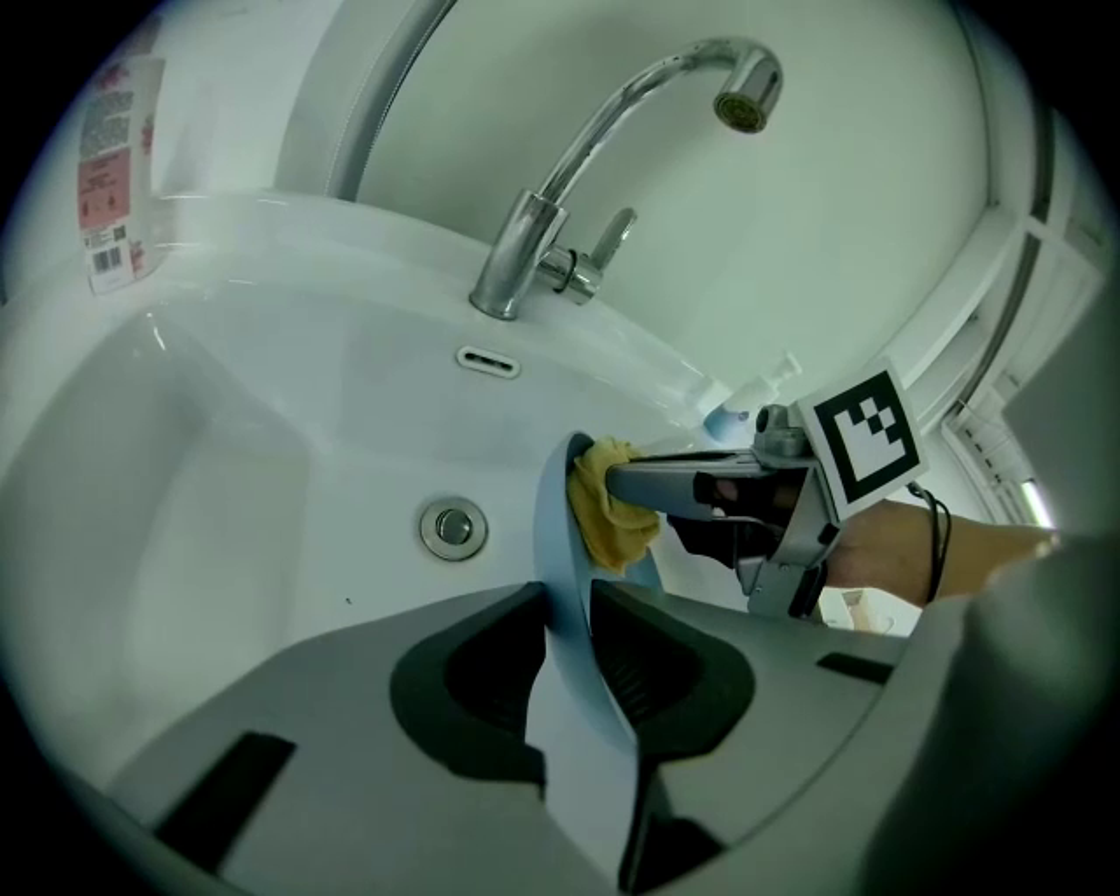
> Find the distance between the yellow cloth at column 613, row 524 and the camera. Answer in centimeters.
18.7 cm from the camera.
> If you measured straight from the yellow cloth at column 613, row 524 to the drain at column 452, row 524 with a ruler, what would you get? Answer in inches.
The distance is about 5.8 in.
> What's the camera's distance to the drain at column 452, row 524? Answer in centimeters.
I'd say 23.1 cm.
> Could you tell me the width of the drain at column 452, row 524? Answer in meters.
About 0.062 m.
